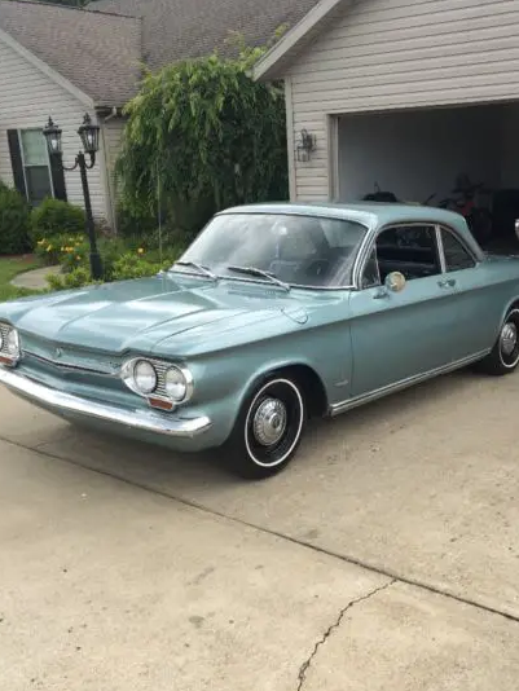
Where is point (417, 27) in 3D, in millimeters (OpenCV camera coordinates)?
(1986, -3991, 10030)

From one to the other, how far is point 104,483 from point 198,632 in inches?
66.4

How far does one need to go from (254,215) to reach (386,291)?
1145 mm

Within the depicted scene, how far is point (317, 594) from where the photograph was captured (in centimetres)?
340

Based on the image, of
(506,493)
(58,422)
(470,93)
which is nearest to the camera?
(506,493)

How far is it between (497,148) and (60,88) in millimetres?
9186

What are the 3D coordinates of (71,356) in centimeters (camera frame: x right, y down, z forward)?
(-106, 6, 450)

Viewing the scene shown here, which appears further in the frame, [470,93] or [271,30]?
[271,30]

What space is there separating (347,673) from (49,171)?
53.1 ft

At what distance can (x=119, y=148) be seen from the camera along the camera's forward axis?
1602 centimetres

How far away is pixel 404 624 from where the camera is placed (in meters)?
3.16

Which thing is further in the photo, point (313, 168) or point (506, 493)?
point (313, 168)

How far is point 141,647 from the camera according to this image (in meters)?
3.08

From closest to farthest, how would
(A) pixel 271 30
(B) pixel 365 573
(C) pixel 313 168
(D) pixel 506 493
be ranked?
(B) pixel 365 573
(D) pixel 506 493
(C) pixel 313 168
(A) pixel 271 30

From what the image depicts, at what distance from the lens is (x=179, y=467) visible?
486 cm

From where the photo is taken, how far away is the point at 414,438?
5238 mm

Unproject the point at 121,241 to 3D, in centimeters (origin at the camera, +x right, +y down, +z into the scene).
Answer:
(-265, -199, 1528)

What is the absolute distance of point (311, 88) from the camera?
36.9 ft

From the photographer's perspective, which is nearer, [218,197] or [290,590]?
[290,590]

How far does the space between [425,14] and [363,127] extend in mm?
3072

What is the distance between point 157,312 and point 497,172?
13.9m

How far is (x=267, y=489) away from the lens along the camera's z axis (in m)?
4.50

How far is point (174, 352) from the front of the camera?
3.97 metres
